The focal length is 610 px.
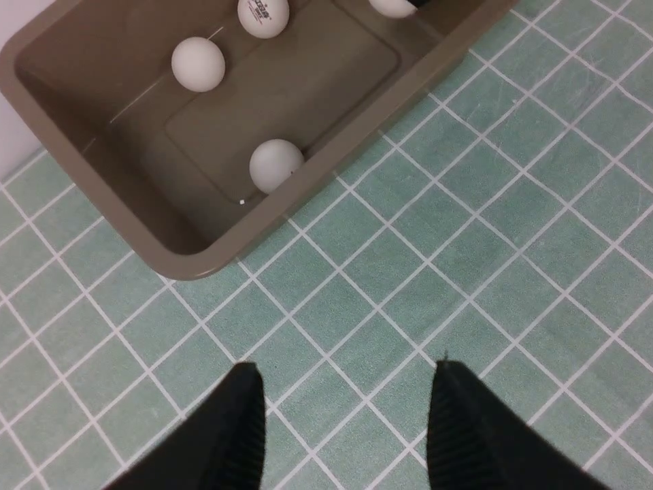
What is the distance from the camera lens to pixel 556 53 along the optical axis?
460 mm

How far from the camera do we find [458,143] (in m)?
0.445

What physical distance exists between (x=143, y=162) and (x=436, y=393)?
0.403 m

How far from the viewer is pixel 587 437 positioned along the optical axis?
0.369 metres

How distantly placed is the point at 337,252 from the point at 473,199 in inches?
4.02

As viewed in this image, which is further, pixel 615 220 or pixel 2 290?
pixel 2 290

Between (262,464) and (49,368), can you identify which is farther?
(49,368)

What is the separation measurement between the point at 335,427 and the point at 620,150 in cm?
27.1

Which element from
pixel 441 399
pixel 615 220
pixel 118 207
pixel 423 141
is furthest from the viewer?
pixel 423 141

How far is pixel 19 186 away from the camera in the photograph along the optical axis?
48.5 cm

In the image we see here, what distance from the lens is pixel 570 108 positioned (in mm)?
443

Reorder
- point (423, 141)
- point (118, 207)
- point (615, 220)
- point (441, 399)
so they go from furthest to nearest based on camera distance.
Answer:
point (423, 141) → point (615, 220) → point (118, 207) → point (441, 399)

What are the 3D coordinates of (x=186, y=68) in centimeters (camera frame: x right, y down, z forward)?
(-10.3, -13.0, 45.5)

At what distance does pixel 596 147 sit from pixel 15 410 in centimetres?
44.1

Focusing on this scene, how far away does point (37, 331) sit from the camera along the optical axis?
0.442m

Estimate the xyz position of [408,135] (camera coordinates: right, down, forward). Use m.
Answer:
(0.060, -0.080, 0.453)

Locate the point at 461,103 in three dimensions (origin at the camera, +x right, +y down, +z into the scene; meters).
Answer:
(0.100, -0.105, 0.456)

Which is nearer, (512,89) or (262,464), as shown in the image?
(262,464)

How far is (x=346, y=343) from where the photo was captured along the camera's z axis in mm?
407

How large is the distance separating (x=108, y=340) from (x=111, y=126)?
0.168m

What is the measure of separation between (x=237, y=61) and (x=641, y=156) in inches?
12.03

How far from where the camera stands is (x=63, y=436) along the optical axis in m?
0.413

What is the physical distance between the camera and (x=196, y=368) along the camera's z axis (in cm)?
41.6
